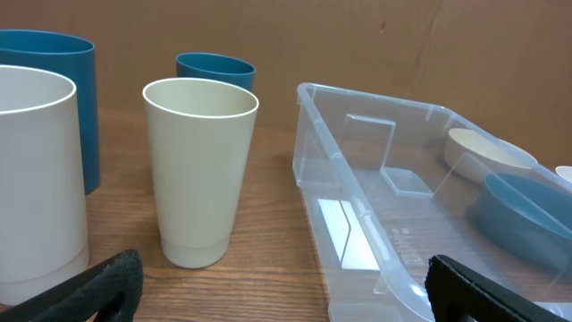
**how do i move the hand so it points straight at the blue cup at (x=213, y=62), left/right and up/down
Use inches.**
Adjust 3.6 in left and 1.0 in up.

**how far left or right do the fingers have to go to be in line with the white bowl at (x=477, y=156)
Use inches.**
From here, 11.0 in right.

**Horizontal alignment with the cream tumbler at (x=207, y=106) requires moving which way, left or right?**
Left, that's it.

**What is the current distance between the fingertips and the container at (x=396, y=206)? Use inches.**
It's 15.4 in.

**Tell me the distance from the viewpoint to the blue cup at (x=213, y=62). Use inches.**
The blue cup at (x=213, y=62) sits about 13.9 in away.

**Tell me the distance from the camera to the white bowl at (x=477, y=156). Use inches.**
16.7 in.

